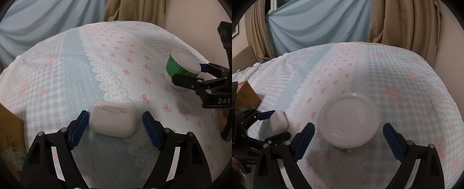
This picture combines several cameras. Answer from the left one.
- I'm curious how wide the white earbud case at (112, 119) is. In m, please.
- Around 0.051 m across.
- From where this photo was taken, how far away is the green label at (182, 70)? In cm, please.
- Around 10.7 cm.
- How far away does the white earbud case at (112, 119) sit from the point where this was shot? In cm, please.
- The camera is 9.0 cm from the white earbud case at (112, 119).
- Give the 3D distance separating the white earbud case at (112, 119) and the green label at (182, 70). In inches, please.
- Looks like 4.9 in.
